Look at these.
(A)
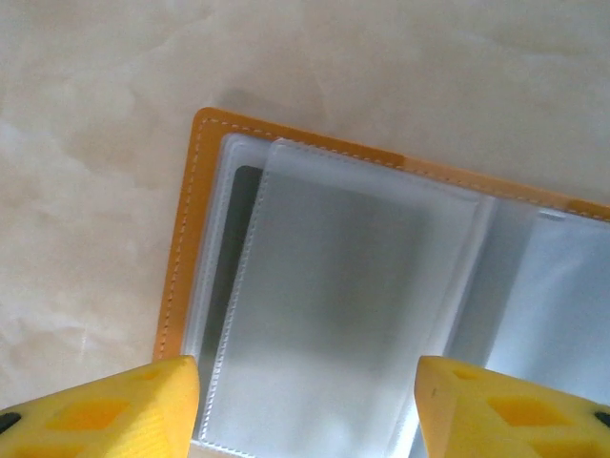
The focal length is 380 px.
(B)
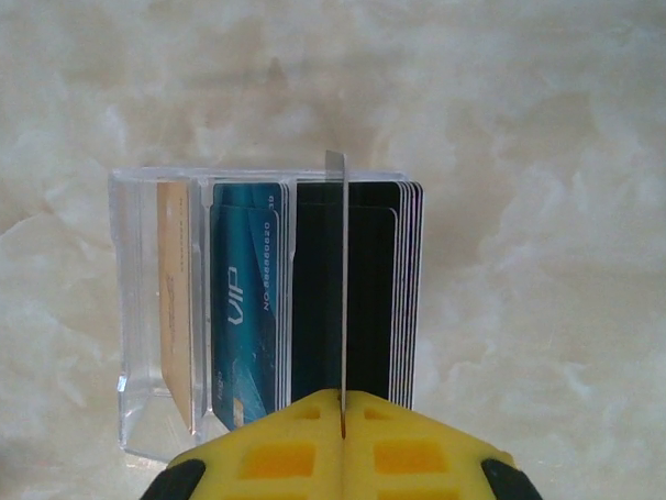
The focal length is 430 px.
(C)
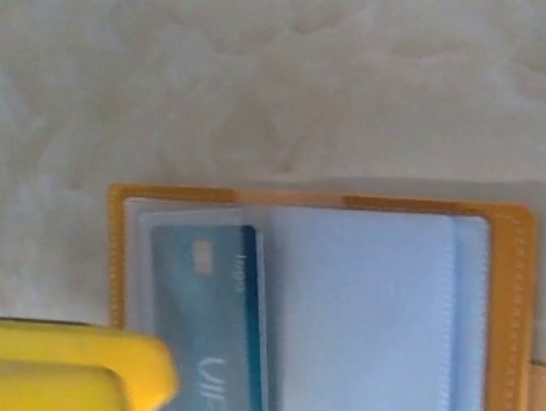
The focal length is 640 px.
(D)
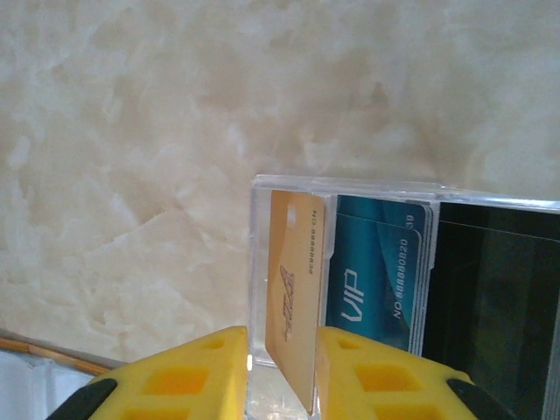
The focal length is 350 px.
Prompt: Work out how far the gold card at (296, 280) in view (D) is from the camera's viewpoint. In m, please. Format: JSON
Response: {"result_m": 0.145}

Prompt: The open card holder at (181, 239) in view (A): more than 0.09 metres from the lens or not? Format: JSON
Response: {"result": true}

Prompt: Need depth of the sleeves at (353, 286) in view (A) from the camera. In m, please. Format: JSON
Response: {"result_m": 0.101}

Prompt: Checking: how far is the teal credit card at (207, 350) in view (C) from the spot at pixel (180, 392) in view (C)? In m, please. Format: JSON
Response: {"result_m": 0.022}

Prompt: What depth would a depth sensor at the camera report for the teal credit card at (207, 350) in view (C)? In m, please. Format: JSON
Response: {"result_m": 0.215}

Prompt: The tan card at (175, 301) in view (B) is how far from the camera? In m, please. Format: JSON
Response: {"result_m": 0.158}

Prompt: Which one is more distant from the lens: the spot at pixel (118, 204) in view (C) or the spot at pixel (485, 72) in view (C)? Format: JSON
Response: {"result": "spot at pixel (118, 204) in view (C)"}

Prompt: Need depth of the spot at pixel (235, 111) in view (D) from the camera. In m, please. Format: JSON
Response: {"result_m": 0.183}

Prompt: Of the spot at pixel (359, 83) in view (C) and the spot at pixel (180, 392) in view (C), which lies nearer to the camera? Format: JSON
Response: {"result": "spot at pixel (359, 83) in view (C)"}

